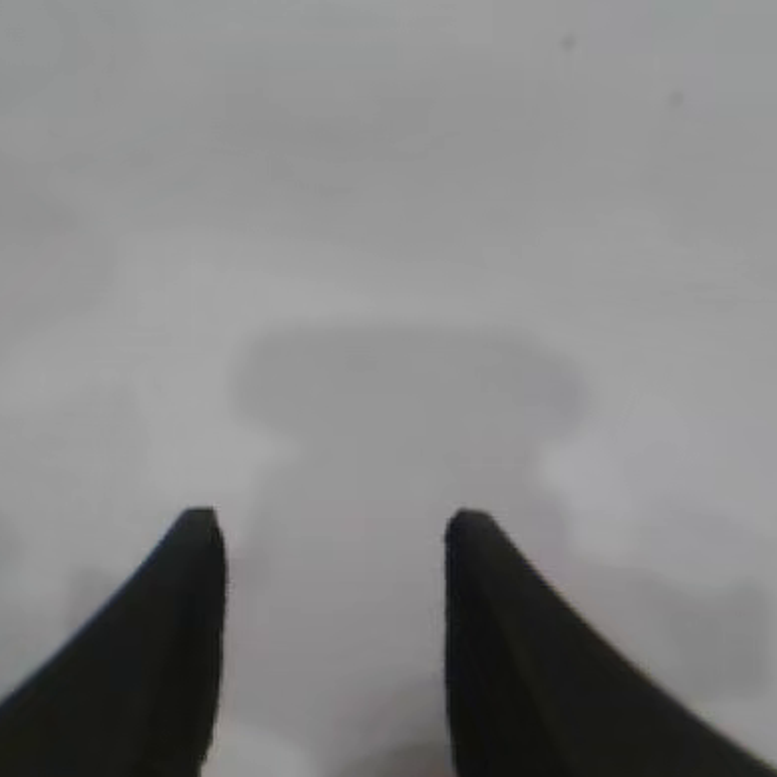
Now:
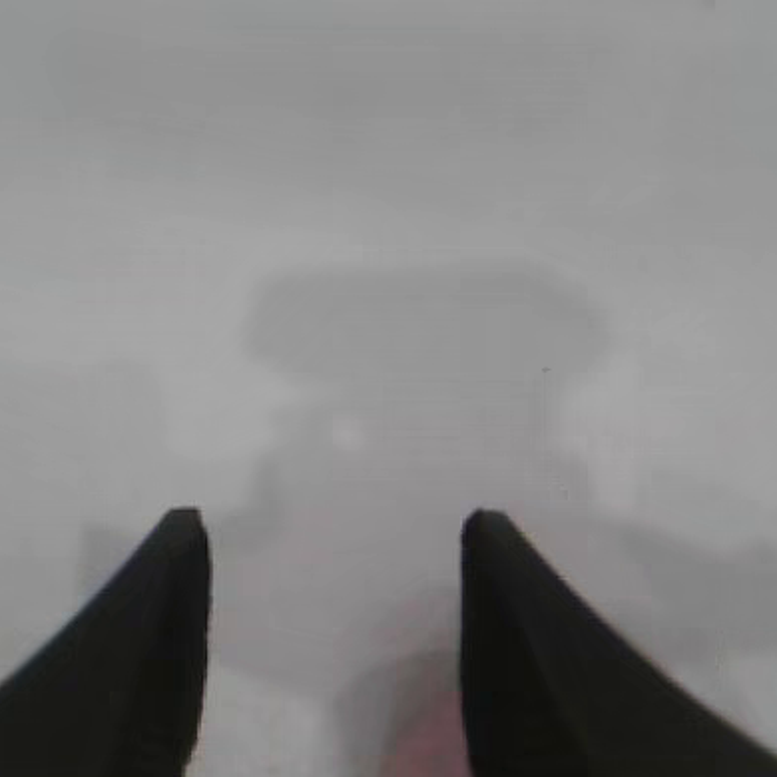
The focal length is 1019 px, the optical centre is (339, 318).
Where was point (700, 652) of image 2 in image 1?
hidden
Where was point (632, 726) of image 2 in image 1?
on the gripper
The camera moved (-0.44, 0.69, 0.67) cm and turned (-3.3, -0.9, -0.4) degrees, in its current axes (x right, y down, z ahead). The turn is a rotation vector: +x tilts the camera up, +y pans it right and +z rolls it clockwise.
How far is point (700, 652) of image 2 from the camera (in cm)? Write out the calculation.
Match in image 1: hidden, so can't triangulate
Depth by eye ≈ 22.6 cm
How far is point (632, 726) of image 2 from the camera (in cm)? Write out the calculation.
Match in image 1: it moves with the camera, so can't triangulate
Depth by eye ≈ 7.8 cm
